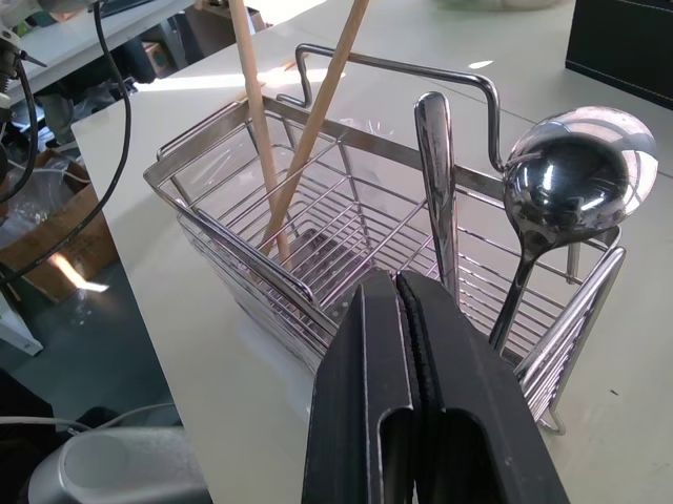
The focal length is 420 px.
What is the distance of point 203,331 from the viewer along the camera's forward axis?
0.322 meters

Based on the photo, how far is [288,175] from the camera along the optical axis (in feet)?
0.695

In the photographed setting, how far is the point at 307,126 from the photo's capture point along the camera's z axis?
0.192 metres

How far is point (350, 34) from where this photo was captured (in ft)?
0.512

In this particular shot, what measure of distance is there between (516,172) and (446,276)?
0.172ft

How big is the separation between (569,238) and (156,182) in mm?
196

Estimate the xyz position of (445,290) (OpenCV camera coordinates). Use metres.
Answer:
(0.022, 0.007, 0.081)

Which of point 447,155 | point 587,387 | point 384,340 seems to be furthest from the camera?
point 587,387

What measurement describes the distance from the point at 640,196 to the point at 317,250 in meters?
0.228

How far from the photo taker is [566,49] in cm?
46.9

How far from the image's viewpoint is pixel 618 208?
13.3 centimetres

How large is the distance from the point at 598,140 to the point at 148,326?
329 mm

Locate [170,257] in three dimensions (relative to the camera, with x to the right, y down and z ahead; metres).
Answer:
(-0.152, 0.005, 0.386)

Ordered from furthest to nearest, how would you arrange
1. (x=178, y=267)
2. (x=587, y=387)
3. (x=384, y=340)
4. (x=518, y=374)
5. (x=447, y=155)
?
(x=178, y=267)
(x=587, y=387)
(x=447, y=155)
(x=518, y=374)
(x=384, y=340)

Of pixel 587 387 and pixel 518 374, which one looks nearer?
pixel 518 374

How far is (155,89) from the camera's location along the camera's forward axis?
0.660 metres

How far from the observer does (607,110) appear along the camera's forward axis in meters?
0.143

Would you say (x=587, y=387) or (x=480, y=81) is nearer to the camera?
(x=480, y=81)

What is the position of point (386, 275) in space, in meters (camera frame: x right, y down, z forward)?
(0.011, 0.005, 0.086)

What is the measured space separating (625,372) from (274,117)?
246 mm

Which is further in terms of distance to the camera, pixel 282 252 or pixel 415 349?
pixel 282 252

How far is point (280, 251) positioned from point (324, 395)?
0.202 meters

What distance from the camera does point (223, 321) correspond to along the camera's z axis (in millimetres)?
323
